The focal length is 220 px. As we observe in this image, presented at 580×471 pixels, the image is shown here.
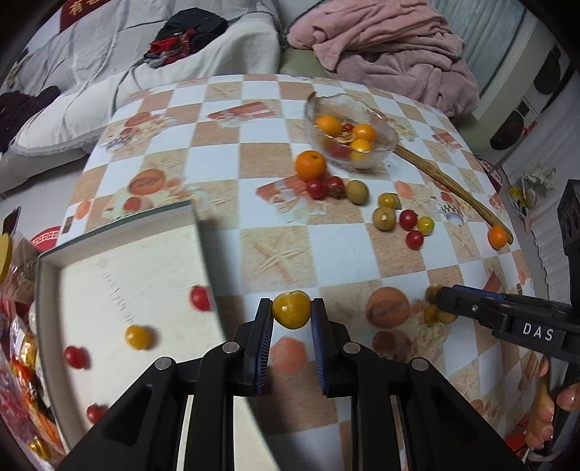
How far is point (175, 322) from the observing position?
16.2 centimetres

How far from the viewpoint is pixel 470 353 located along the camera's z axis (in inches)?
7.22

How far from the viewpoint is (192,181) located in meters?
0.23

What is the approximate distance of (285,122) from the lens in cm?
29.2

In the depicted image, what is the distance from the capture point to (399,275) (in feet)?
0.70

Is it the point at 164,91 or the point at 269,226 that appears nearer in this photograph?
the point at 269,226

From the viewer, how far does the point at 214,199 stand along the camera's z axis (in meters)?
0.22

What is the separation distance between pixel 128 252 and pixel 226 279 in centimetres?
10.8

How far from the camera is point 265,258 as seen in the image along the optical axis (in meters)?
0.20

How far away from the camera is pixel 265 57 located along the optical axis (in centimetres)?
50.5

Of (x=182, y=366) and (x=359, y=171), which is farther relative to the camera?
(x=359, y=171)

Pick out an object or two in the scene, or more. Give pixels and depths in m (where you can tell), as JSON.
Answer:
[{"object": "small orange", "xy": [497, 236]}, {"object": "yellow cherry tomato", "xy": [291, 310], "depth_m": 0.106}, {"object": "mandarin", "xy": [310, 165], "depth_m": 0.224}, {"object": "tabletop", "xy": [275, 202], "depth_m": 0.228}, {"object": "shallow white tray", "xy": [120, 275], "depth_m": 0.167}, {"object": "curved wooden stick", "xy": [452, 188], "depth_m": 0.284}]

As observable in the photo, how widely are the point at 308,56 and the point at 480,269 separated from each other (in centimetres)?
78.3

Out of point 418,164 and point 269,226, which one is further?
point 418,164

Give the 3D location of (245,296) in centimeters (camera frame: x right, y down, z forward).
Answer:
(-4.0, 4.2, 18.5)

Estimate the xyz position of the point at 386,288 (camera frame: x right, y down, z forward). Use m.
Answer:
(0.093, 0.041, 0.205)

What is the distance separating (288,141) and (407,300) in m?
0.24

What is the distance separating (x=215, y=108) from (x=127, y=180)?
0.581 feet
